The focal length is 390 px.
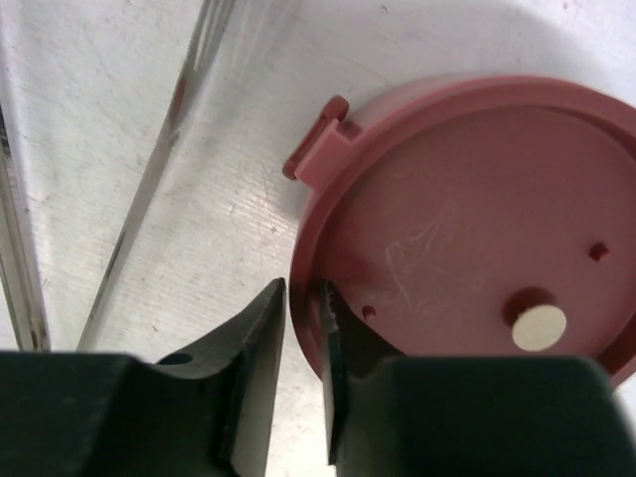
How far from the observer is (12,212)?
20.8 centimetres

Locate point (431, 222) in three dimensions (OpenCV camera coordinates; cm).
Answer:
(4.0, -0.8, 13.8)

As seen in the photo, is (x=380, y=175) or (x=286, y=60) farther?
(x=286, y=60)

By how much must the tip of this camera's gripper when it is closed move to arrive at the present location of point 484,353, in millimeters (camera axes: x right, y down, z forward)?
(76, 29, 12)

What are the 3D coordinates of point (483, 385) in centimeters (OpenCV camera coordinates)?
(1.4, 1.2, 3.3)

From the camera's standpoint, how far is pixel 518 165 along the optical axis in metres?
0.128

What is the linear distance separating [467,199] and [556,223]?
3.4 centimetres

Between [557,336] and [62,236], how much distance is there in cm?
24.7

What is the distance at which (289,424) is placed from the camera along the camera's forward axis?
270 mm

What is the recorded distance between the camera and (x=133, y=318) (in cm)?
23.5

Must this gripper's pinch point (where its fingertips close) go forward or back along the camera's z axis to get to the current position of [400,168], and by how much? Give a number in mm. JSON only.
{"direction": "back", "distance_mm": 20}

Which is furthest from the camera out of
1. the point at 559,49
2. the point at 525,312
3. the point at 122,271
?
the point at 122,271

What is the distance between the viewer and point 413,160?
5.03 inches

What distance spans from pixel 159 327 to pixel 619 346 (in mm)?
234

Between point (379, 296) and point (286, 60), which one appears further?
point (286, 60)

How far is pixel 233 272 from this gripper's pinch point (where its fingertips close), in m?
0.083

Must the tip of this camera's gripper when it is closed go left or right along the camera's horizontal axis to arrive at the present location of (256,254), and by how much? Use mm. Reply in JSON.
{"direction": "left", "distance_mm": 28}

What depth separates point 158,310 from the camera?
0.764 feet

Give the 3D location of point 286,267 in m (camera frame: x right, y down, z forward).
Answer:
(-0.018, 0.013, 0.220)

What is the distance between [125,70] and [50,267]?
122 millimetres

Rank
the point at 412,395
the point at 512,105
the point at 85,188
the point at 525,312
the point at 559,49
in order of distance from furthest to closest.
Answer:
1. the point at 85,188
2. the point at 559,49
3. the point at 525,312
4. the point at 512,105
5. the point at 412,395

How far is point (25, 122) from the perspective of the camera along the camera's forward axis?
7.45 inches

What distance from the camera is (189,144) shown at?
0.632 feet

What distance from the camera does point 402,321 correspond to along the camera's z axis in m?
0.157

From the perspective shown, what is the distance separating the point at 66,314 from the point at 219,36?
0.607 ft

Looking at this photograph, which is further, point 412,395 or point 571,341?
point 571,341

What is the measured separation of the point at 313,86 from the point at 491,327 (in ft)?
0.431
